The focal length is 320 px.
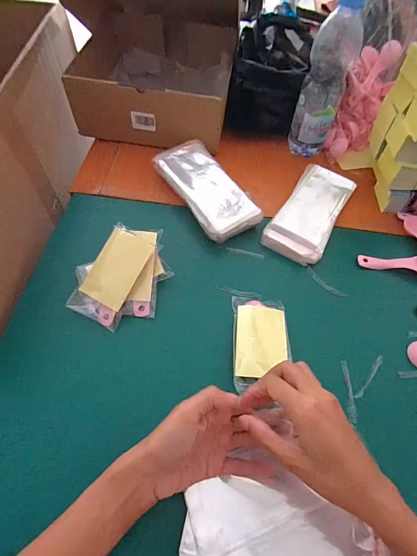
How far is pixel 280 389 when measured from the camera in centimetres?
26.9

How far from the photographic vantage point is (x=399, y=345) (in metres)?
0.408

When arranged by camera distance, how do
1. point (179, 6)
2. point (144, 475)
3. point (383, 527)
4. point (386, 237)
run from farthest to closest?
point (179, 6)
point (386, 237)
point (144, 475)
point (383, 527)

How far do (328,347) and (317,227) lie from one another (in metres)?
0.186

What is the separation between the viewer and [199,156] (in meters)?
0.518

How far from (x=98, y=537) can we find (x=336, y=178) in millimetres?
558

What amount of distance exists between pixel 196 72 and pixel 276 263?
0.473 metres

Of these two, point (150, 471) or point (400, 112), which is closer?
point (150, 471)

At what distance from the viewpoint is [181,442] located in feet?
0.879

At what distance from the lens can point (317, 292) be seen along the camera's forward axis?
442 millimetres

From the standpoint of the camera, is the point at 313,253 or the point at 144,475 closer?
the point at 144,475

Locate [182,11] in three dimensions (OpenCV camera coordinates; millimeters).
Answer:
(-51, -526, 630)

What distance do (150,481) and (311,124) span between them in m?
0.537

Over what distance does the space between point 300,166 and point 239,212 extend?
204 mm

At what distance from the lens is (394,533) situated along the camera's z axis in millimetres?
222

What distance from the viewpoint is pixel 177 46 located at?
662 mm

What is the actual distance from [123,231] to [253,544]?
35.4 cm

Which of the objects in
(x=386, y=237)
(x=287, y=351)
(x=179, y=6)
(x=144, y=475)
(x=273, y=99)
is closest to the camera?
(x=144, y=475)

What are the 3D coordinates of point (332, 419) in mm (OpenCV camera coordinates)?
(94, 108, 243)

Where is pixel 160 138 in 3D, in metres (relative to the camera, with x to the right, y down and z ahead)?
(-0.083, -0.244, 0.559)

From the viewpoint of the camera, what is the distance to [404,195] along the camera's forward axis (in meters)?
0.509

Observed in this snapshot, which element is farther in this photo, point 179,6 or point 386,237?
point 179,6

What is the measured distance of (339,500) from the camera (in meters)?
0.234
